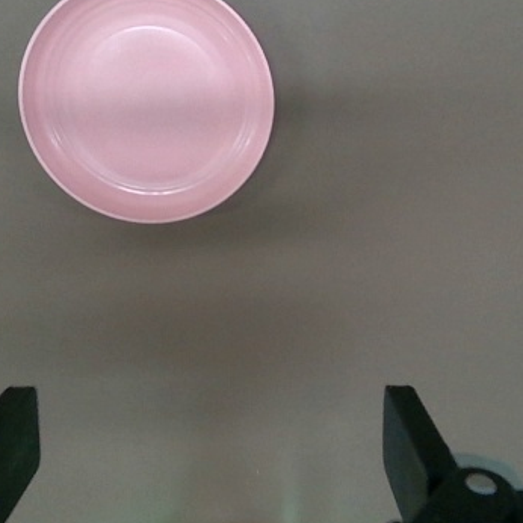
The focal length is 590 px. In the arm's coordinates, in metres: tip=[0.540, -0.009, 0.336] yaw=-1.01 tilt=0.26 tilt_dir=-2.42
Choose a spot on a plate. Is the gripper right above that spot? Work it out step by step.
Plate: at (148, 99)
Spot straight below the gripper: (218, 114)
Offset right in the picture ≈ -0.056 m
Offset up in the picture ≈ 0.014 m
Picture right, in the arm's axes = (cos(yaw), sin(yaw)) = (cos(-1.01), sin(-1.01)) = (0.532, -0.847)
Picture up, in the arm's axes = (-sin(yaw), cos(yaw)) = (0.847, 0.532)
Move = offset right × picture right + offset up × picture up = -0.056 × (0.532, -0.847) + 0.014 × (0.847, 0.532) = (-0.018, 0.055) m
New position = tip + move = (0.540, -0.009) + (-0.018, 0.055) = (0.522, 0.046) m
Length of the move = √((-0.018)² + 0.055²) = 0.058 m
Lined up (within 0.02 m)? 0.058 ≥ 0.02, so no
